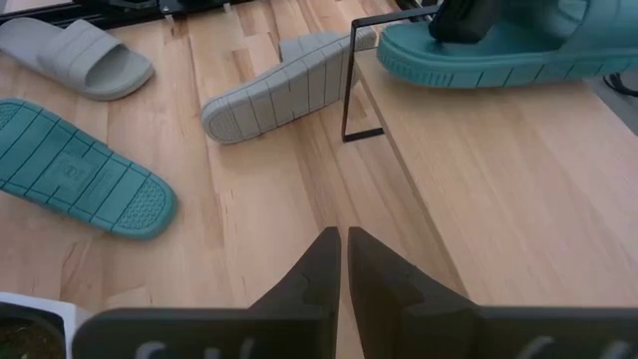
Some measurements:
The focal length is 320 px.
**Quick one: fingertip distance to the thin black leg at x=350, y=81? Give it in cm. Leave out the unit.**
27.6

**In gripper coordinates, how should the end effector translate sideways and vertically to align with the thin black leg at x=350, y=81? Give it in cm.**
right 2.6, then up 3.5

